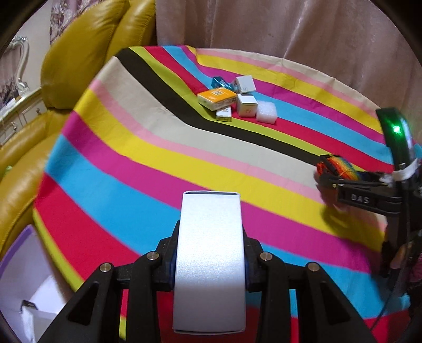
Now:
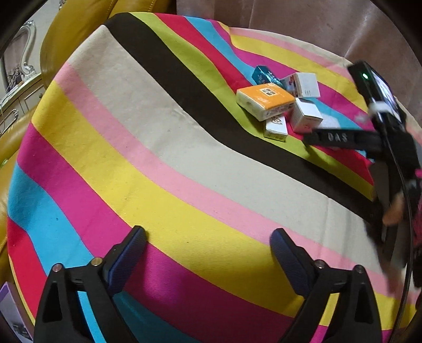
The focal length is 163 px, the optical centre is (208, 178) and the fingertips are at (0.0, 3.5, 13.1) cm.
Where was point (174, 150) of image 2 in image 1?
[162, 130]
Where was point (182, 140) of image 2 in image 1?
[166, 124]
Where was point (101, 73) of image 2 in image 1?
[118, 87]
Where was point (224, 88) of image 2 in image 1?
[189, 94]
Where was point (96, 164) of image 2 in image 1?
[117, 138]
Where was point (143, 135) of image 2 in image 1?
[144, 122]
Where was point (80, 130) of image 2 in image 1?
[107, 119]
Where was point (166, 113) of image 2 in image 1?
[155, 110]
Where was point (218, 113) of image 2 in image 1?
[186, 109]
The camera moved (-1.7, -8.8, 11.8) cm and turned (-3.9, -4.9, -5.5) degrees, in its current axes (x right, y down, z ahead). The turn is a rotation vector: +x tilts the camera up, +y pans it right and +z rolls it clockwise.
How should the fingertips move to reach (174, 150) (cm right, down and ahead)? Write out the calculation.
Match in image 1: (162, 130)
Lens distortion: too large to triangulate
Depth by eye ≈ 16.9 cm
Right of the camera = (x − centre x) × depth ÷ focal length = (174 − 208) × 16.9 ÷ 163 = -3.5 cm
Down from the camera = (y − centre y) × depth ÷ focal length = (150 − 178) × 16.9 ÷ 163 = -2.9 cm
Offset = (right, down, depth) − fingertips = (-3.5, -2.9, 16.9) − (0.0, 3.5, 13.1) = (-3.5, -6.4, 3.8) cm
Between the fingers? no
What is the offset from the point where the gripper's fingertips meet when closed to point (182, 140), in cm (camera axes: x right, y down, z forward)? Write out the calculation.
Match in image 1: (166, 124)
Lens distortion: too large to triangulate
Depth by eye ≈ 17.3 cm
Right of the camera = (x − centre x) × depth ÷ focal length = (182 − 208) × 17.3 ÷ 163 = -2.8 cm
Down from the camera = (y − centre y) × depth ÷ focal length = (140 − 178) × 17.3 ÷ 163 = -4.0 cm
Offset = (right, down, depth) − fingertips = (-2.8, -4.0, 17.3) − (0.0, 3.5, 13.1) = (-2.8, -7.5, 4.2) cm
Between the fingers? no
